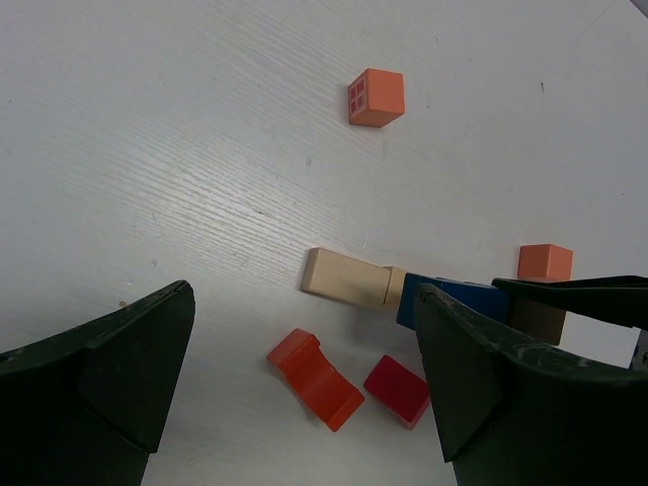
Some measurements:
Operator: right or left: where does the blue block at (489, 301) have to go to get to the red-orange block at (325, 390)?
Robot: Left.
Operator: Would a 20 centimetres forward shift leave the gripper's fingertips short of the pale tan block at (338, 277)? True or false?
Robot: False.
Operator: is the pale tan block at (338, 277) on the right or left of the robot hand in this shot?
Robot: Right.
